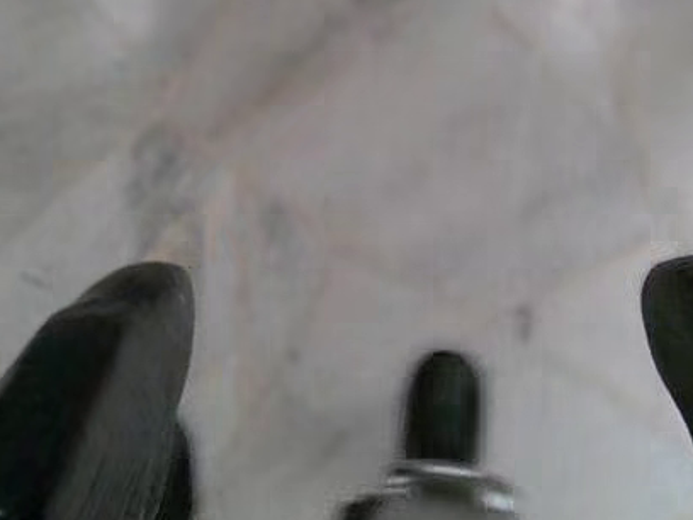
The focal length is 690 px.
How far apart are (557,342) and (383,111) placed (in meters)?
0.284

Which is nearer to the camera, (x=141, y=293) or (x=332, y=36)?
(x=141, y=293)

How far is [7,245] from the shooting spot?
750 mm

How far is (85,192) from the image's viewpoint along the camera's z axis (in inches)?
29.10

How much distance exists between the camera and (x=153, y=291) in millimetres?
87

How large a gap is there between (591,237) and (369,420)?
10.80 inches

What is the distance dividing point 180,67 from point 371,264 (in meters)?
0.310

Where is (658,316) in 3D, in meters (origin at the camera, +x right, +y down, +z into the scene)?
(0.044, 0.008, 0.100)

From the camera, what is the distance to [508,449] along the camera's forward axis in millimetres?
645

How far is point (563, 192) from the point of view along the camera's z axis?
67.1cm

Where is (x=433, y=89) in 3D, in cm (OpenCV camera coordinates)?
(8.8, -17.5, 70.3)

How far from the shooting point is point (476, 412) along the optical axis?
22.34 inches

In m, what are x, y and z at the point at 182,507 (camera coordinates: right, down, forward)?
(-0.163, 0.243, 0.682)

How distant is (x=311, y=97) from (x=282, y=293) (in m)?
0.207

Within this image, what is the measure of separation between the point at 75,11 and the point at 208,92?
0.211 metres

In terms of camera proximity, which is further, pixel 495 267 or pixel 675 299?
pixel 495 267

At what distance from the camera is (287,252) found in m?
0.693

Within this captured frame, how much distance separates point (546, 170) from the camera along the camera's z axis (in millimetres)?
675

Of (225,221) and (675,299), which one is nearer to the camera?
(675,299)

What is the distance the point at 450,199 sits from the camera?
0.683 metres

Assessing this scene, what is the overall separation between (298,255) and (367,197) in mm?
91
